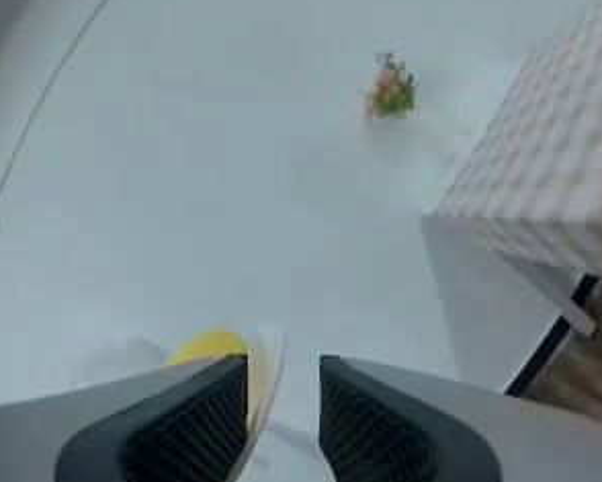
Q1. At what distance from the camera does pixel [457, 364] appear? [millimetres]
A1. The depth is 937 millimetres.

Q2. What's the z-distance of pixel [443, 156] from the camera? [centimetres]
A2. 79.8 centimetres from the camera.

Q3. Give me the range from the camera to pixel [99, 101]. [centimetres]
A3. That's 83.5 centimetres.

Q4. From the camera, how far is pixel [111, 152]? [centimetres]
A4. Close to 85.9 centimetres.

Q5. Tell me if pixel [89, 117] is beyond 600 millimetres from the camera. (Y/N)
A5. Y

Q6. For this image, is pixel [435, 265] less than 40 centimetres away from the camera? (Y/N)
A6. N

